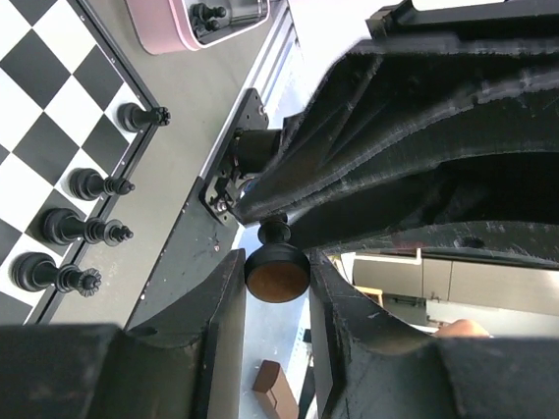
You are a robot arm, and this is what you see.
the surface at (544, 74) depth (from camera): 9.0 cm.
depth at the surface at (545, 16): 10.1 cm.
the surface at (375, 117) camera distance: 13.7 cm.
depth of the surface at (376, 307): 8.6 cm.
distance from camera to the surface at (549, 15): 10.0 cm.
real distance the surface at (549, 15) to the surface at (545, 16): 0.1 cm.
